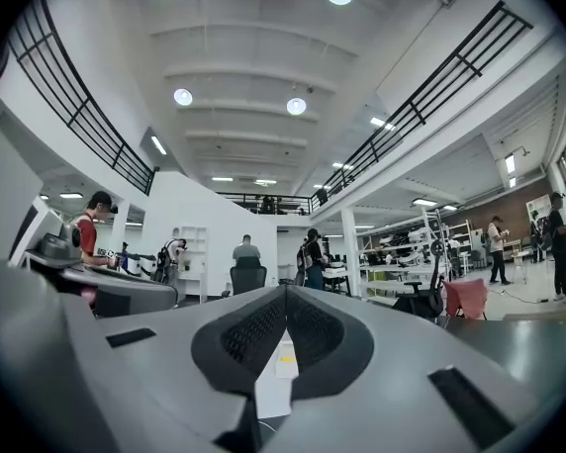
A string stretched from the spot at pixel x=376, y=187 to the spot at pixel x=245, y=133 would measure 5.17 m.
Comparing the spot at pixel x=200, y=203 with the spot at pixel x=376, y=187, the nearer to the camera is the spot at pixel x=376, y=187.
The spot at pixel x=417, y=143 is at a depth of 1.57 m.
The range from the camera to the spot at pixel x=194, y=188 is 3.84 m.
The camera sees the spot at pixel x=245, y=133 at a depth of 5.21 m.
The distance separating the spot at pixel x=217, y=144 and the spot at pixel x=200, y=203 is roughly 3.37 m.
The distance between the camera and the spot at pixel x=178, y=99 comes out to 2.55 m.
